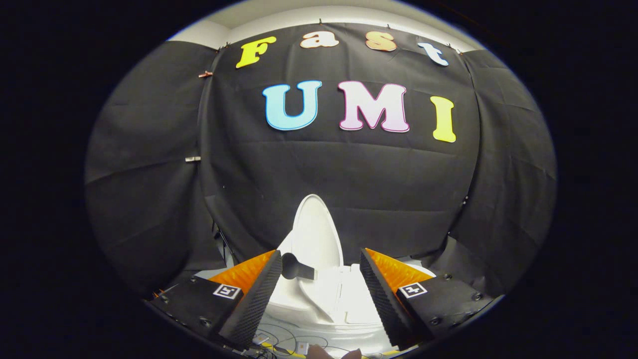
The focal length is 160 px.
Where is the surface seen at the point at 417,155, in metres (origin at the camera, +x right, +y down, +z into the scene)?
(0.512, -0.161, 0.759)

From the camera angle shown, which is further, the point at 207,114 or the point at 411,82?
the point at 207,114

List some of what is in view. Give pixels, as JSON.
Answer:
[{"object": "white toilet", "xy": [329, 299]}]

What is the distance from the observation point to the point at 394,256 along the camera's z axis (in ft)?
3.326

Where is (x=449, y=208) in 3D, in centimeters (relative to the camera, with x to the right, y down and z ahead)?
(85.9, 20.7, 82.3)

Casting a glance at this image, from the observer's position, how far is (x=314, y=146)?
2.720ft

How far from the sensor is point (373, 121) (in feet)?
2.423

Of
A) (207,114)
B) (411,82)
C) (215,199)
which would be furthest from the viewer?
(215,199)

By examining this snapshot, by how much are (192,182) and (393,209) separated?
1.338 m

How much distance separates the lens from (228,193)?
3.347 feet

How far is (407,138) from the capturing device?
2.417 feet

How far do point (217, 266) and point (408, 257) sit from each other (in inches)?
67.44

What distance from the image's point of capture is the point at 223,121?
32.45 inches

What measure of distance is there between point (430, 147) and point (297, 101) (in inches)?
30.77

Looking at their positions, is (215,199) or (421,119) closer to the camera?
(421,119)

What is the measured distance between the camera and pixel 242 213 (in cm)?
107.6

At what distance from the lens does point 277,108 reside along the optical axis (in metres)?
0.775

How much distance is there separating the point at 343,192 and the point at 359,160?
8.79 inches
